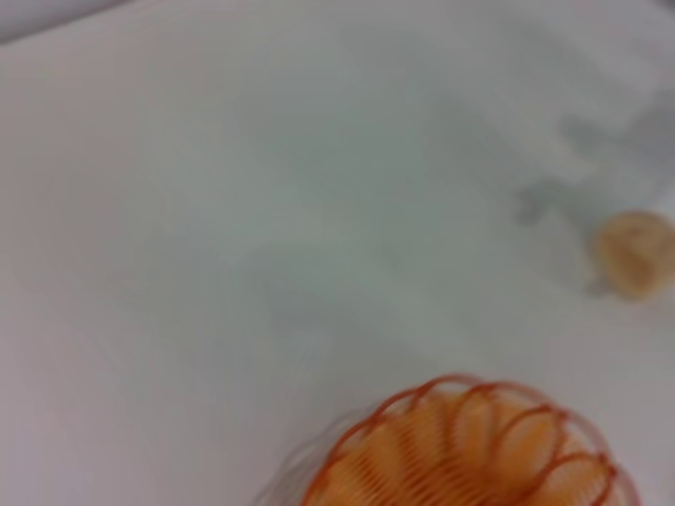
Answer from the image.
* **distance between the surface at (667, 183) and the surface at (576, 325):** 0.22 meters
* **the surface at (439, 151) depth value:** 0.51 meters
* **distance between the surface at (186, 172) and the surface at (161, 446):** 0.18 meters
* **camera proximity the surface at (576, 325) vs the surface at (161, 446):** the surface at (161, 446)
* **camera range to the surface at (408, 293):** 0.41 meters
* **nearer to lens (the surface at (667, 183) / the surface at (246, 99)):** the surface at (246, 99)
